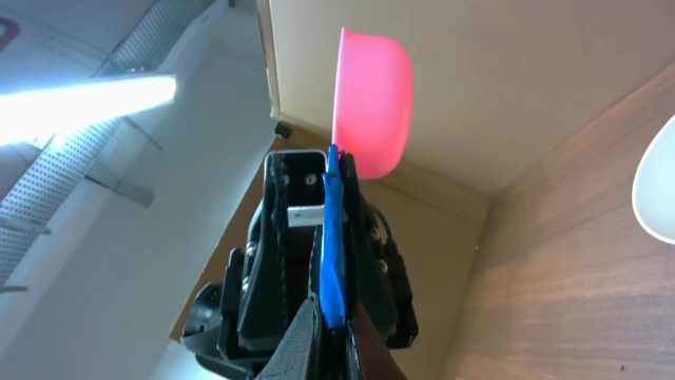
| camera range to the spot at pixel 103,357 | 212.9 centimetres |
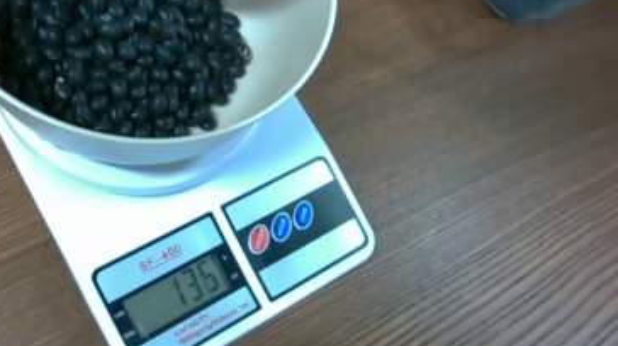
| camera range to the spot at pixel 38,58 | 23.3 centimetres |
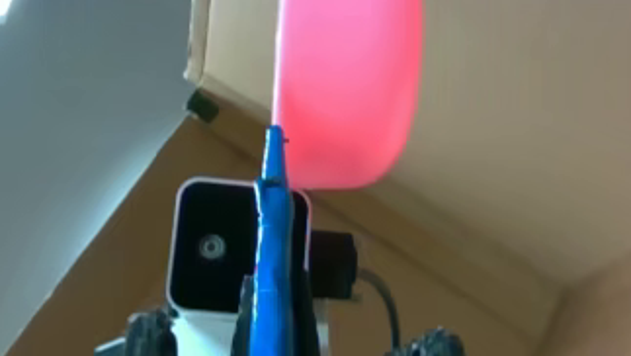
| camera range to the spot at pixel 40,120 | 251.3 centimetres |
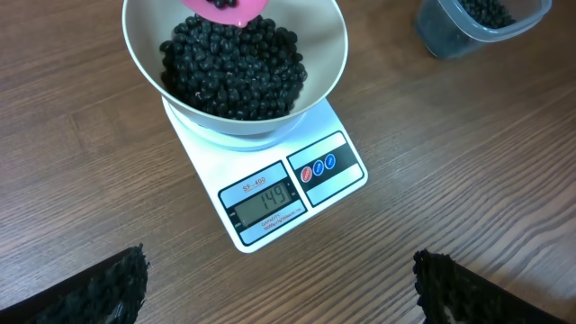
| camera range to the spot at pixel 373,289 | 28.5 centimetres |
